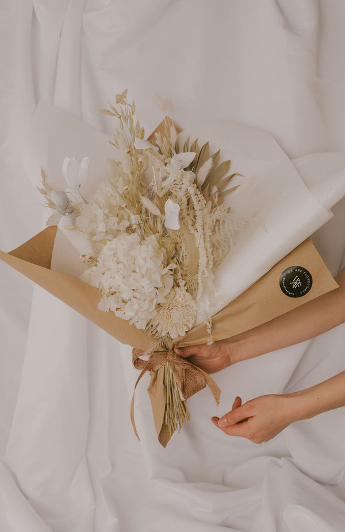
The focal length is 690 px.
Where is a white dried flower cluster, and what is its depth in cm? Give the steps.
Pixel: (150, 225)
Endpoints: (125, 90), (169, 342)
Size in the image = √((169 − 125)² + (342 − 90)²) = 256 px
True size ≈ 51.7 cm
Distance from the camera = focal length × true size / size in the image = 690 × 51.7 / 256 = 139.3 cm
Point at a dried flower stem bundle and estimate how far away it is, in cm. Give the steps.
Pixel: (174, 402)
Endpoints: (168, 362), (177, 429)
Size in the image = √((177 − 168)² + (429 − 362)²) = 68 px
True size ≈ 15.9 cm
Distance from the camera = focal length × true size / size in the image = 690 × 15.9 / 68 = 161.3 cm
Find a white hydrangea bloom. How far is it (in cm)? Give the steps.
Pixel: (131, 278)
Endpoints: (123, 233), (140, 328)
Size in the image = √((140 − 123)² + (328 − 233)²) = 97 px
True size ≈ 18.8 cm
Distance from the camera = focal length × true size / size in the image = 690 × 18.8 / 97 = 133.7 cm
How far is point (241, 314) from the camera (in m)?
1.481
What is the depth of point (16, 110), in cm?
175.5
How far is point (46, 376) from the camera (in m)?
1.849
